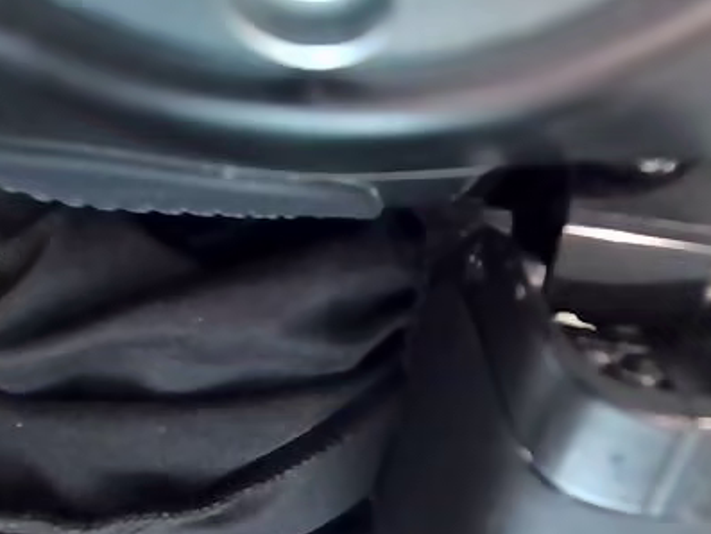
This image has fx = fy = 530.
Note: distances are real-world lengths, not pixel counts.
The straight-line distance between pixel (464, 466) and pixel (688, 117) is 4 centimeters.
The distance from the camera to pixel (434, 447) comes out to 6 centimeters.
From the lens, pixel (464, 466) is about 6 centimeters away.
The z-distance from the camera to pixel (688, 117) is 5 centimeters.
Pixel (357, 210) sits 6 centimeters from the camera.
The distance of pixel (434, 447) from pixel (357, 210) is about 3 centimeters.
The camera is separated from pixel (267, 115) by 5 centimeters.
From the viewpoint of this photo, pixel (265, 196) is 6 centimeters away.
